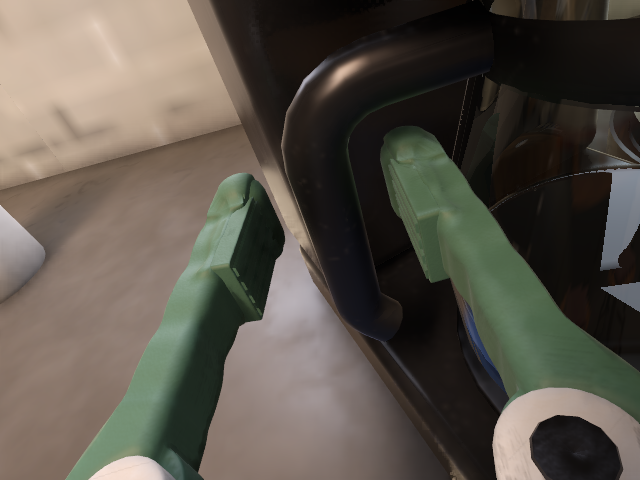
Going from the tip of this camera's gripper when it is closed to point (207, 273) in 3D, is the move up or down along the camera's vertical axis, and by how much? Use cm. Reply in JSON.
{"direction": "down", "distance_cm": 2.3}

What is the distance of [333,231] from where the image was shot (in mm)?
120

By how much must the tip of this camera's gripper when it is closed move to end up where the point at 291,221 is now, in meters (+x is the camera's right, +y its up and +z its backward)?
(-0.018, -0.005, -0.095)

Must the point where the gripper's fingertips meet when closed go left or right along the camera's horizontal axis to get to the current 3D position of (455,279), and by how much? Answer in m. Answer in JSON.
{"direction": "right", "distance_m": 0.028}

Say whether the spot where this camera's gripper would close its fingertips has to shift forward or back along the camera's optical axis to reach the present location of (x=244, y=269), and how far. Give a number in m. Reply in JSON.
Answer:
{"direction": "back", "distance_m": 0.024}

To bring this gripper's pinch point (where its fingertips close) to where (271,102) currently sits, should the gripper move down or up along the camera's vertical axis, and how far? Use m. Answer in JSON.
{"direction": "up", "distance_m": 0.037}

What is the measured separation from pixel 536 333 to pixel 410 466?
0.142 m

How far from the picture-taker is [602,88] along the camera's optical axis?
7.6 cm

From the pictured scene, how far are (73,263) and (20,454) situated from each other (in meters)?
0.201

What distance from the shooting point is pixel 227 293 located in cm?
10.8

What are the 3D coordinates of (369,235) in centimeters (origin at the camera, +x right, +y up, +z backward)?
(2.4, 0.2, -20.7)

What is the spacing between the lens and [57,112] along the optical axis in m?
0.581

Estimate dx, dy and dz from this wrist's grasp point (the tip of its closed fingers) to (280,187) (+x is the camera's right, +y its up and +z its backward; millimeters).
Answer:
(-22, 11, -70)

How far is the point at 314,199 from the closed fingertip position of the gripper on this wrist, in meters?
0.022

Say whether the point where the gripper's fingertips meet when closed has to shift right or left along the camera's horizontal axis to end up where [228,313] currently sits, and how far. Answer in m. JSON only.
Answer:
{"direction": "left", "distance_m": 0.026}

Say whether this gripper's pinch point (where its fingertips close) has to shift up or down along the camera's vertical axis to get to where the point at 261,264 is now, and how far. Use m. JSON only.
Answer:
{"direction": "down", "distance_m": 0.022}

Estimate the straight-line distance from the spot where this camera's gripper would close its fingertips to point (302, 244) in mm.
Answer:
103

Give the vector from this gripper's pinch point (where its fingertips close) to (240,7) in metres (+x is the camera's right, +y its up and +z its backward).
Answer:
(-0.029, 0.062, -0.005)

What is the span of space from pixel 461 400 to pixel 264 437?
104 millimetres

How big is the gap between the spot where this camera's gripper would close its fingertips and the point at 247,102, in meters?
0.064
